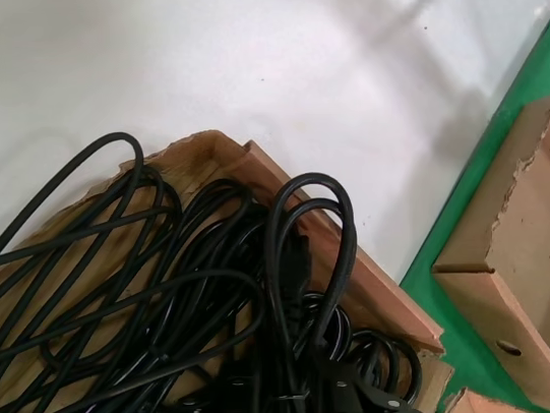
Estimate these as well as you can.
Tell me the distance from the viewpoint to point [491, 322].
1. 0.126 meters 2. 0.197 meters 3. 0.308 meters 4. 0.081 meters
3
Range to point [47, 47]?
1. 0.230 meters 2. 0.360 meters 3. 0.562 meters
1
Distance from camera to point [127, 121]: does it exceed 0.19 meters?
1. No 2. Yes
2
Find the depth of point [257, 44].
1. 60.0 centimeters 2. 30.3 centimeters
2
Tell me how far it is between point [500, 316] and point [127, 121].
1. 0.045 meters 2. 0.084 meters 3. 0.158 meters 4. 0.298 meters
4
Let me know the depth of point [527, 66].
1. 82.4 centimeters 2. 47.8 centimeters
2
